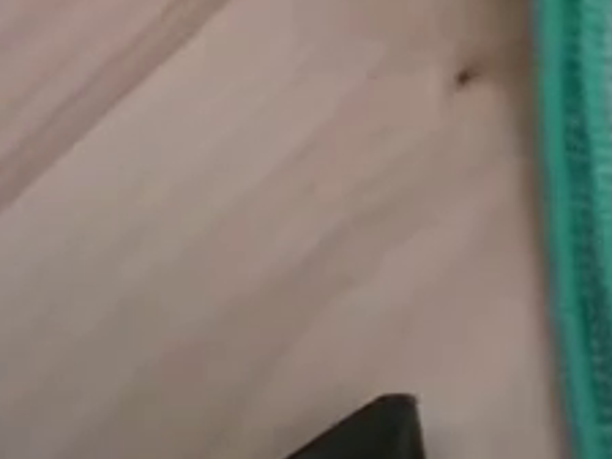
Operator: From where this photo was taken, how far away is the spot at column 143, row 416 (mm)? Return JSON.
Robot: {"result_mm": 96}
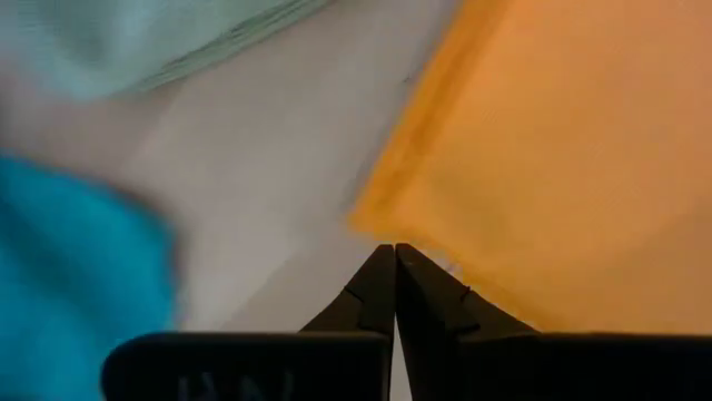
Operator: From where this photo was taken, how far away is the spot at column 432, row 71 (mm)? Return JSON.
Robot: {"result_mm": 144}
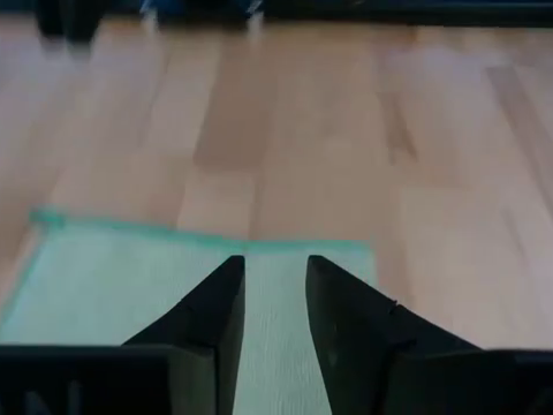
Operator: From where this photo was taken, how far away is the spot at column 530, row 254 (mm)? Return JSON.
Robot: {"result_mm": 229}
